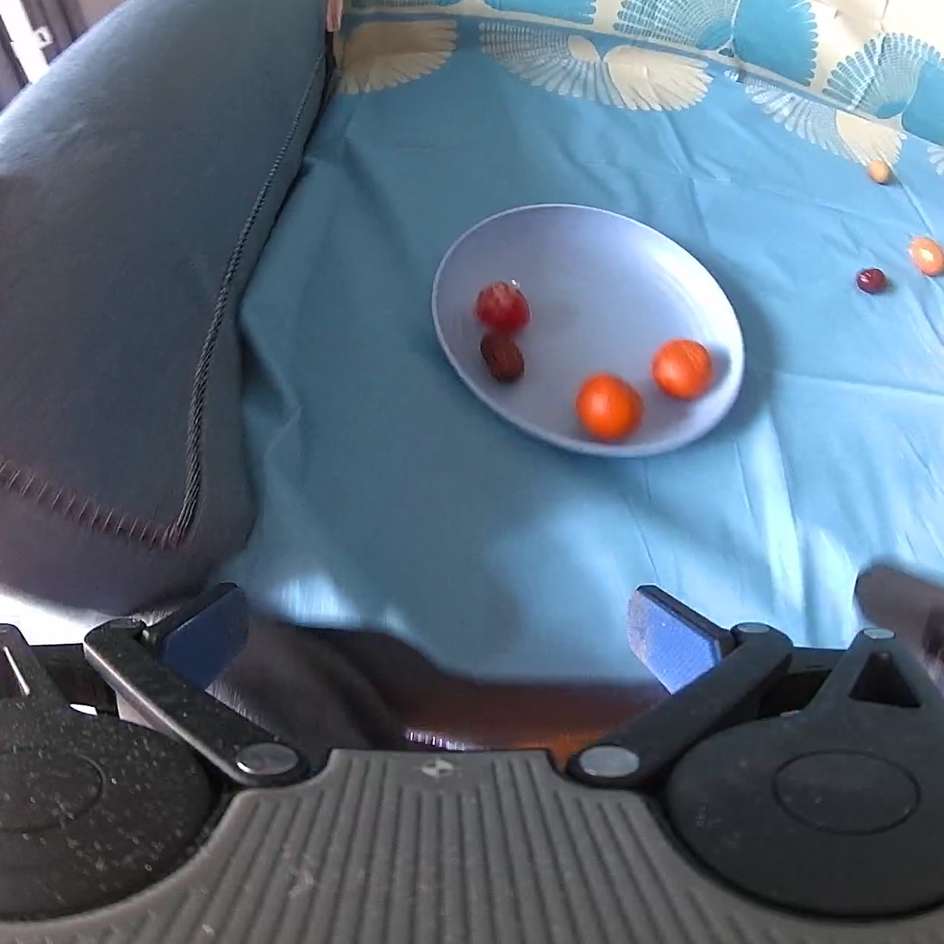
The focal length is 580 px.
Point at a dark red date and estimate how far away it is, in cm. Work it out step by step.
Position in the image: (502, 360)
Edges: (492, 333), (514, 383)
Size in pixels = √((514 − 492)² + (383 − 333)²) = 55 px
Real size ≈ 3.2 cm
Depth = focal length × real size ÷ size in pixels = 580 × 3.2 ÷ 55 = 33.7 cm
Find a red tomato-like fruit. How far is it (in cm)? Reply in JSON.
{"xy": [502, 307], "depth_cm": 33.7}
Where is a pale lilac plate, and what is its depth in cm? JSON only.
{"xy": [615, 272], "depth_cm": 37.9}
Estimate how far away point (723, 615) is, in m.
0.276
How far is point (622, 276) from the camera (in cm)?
37.7
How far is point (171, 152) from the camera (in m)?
0.272
